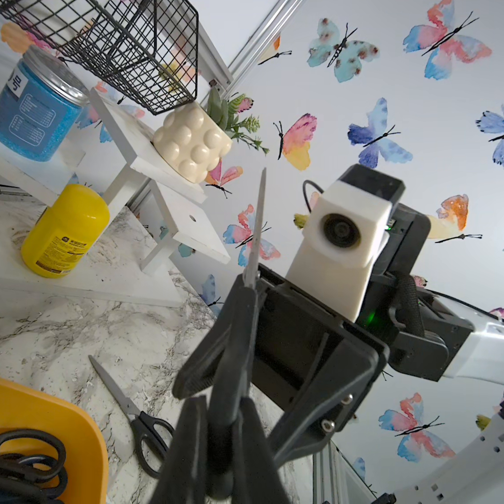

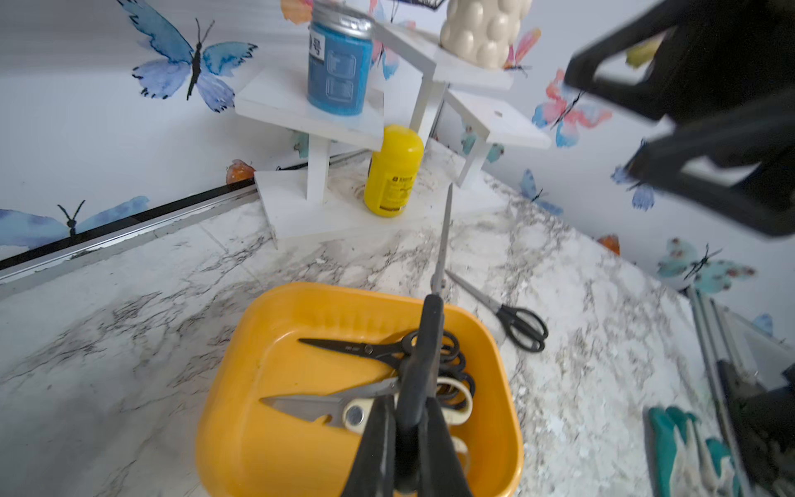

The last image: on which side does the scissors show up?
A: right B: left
A
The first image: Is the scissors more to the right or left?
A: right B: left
B
